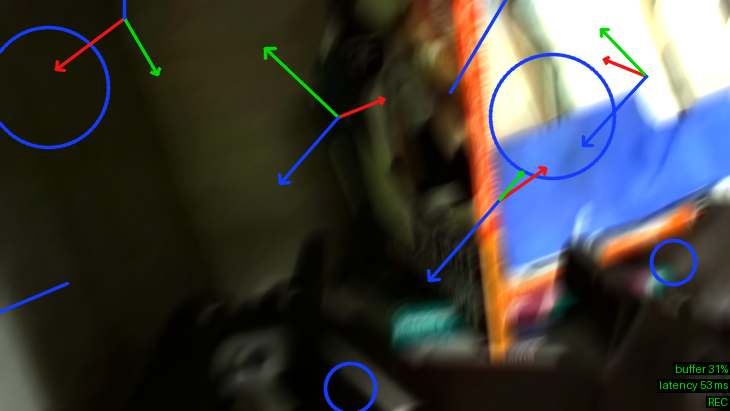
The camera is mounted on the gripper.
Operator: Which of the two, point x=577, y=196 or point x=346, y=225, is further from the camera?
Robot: point x=346, y=225
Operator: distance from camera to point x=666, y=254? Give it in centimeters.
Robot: ~34.6cm
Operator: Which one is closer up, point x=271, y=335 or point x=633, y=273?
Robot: point x=271, y=335
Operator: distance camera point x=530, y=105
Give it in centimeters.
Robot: ~23.0cm
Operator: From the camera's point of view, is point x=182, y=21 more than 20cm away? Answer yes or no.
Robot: yes
